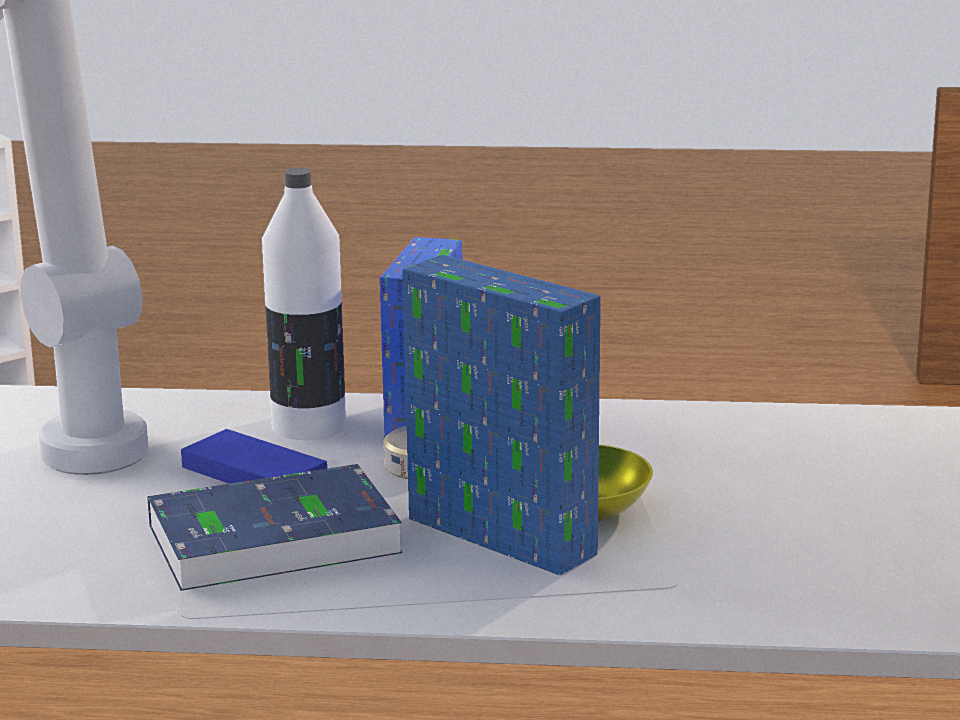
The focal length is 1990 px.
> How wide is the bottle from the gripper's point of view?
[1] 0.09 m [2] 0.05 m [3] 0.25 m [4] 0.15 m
1
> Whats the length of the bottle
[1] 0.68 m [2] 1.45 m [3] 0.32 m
3
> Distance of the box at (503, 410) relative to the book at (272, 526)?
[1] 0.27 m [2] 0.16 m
1
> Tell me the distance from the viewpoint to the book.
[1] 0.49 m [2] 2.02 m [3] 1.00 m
2
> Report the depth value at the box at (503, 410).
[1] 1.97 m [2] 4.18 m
1
